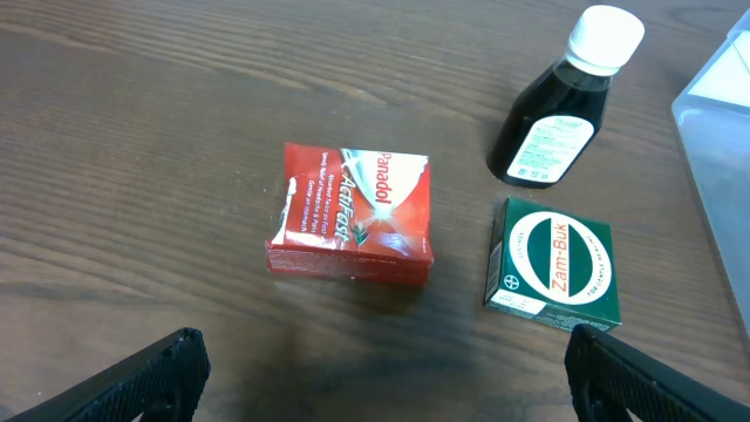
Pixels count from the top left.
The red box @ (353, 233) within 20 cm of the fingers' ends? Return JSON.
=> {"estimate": true}
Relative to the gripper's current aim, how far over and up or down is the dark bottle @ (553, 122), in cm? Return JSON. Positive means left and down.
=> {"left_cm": -10, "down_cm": -2}
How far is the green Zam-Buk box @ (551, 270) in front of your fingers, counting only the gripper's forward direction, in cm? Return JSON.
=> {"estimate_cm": 9}
